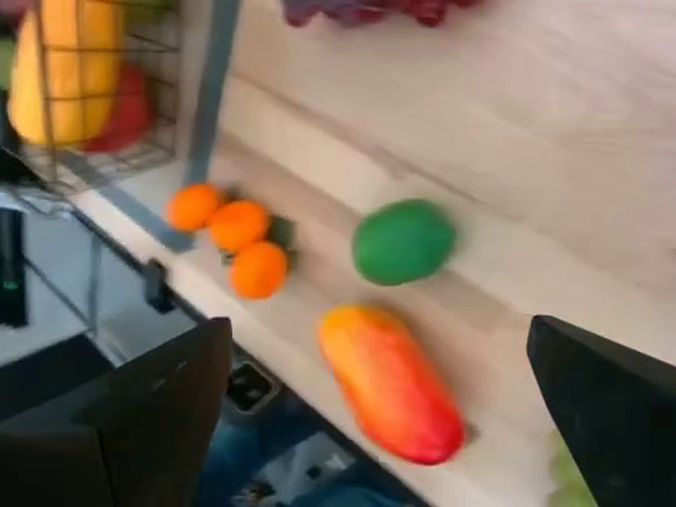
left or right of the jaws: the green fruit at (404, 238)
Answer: Right.
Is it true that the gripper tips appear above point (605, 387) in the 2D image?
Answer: Yes.
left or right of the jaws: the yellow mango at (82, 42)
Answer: Left.
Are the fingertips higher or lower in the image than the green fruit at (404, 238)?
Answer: Lower.
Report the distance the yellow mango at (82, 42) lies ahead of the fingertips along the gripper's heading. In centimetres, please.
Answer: 21.0 cm.
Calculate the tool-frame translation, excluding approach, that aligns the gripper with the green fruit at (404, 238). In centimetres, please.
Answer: Right by 2.7 cm; down by 2.4 cm.
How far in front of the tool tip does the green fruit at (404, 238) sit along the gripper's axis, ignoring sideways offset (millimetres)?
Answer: 144 mm.
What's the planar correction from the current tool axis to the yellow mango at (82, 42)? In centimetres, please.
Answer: Left by 16.7 cm; up by 8.1 cm.
